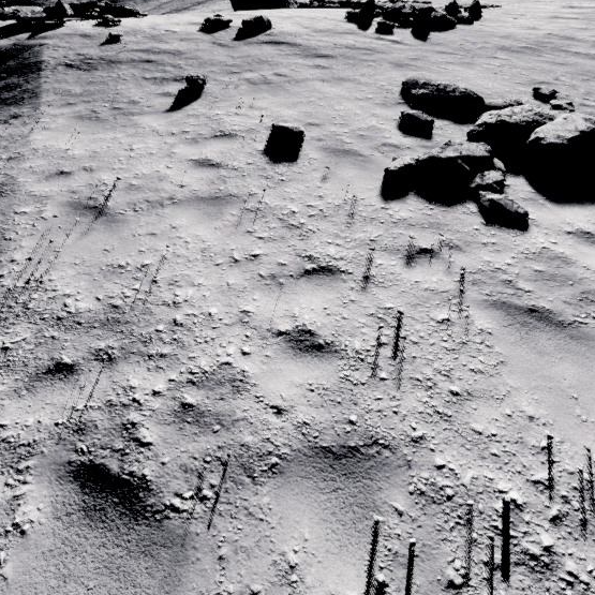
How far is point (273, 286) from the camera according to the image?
4011 mm

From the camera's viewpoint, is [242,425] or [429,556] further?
[242,425]

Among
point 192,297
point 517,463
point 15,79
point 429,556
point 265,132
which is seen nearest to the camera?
point 429,556

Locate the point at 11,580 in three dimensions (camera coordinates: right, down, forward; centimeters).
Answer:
(-185, 183, 223)

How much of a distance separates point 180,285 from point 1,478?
2.25m

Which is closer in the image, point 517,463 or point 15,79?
point 517,463

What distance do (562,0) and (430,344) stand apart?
25.6 meters

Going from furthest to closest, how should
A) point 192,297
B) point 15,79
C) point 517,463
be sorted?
point 15,79 > point 192,297 > point 517,463

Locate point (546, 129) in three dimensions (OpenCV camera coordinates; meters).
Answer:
(4.40, -2.97, 6.00)

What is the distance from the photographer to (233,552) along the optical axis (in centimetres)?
232

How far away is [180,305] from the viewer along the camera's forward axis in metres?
3.84

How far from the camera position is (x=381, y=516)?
2.46 metres

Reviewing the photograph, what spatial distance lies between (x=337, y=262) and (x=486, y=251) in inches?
76.5

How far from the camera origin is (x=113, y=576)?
88.4 inches

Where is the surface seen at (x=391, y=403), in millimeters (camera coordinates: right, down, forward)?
(840, 942, 3003)

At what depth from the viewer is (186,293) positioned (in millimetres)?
3960

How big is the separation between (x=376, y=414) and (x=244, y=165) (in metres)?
4.71

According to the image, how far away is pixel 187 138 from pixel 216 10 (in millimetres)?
64786

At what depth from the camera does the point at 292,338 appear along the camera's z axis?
3505mm

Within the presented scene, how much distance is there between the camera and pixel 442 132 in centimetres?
683

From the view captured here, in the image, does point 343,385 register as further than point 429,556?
Yes

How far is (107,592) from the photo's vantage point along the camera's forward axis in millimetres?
2193

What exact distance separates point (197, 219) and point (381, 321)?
299 cm
